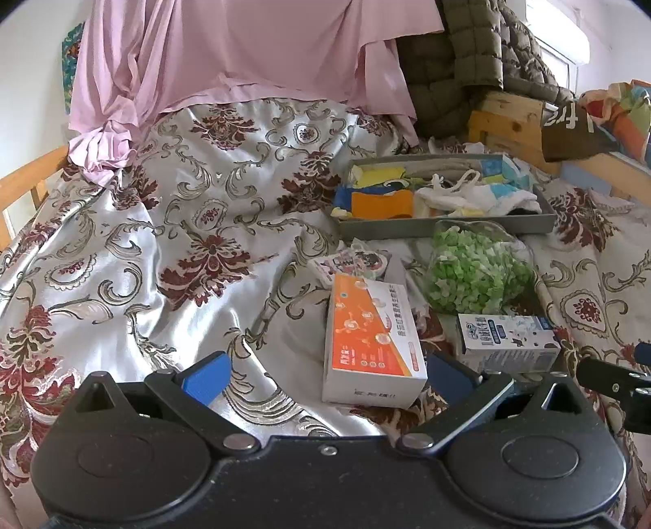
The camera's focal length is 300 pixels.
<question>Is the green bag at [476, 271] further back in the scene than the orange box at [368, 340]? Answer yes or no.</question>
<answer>Yes</answer>
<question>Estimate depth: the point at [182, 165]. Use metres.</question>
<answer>0.522 m</answer>
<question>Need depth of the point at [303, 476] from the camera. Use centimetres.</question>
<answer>5.0 cm</answer>
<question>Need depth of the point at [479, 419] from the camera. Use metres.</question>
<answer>0.067 m</answer>
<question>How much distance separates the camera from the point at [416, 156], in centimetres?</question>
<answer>59.1 cm</answer>
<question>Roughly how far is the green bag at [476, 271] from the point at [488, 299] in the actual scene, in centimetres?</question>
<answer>3.4 cm</answer>
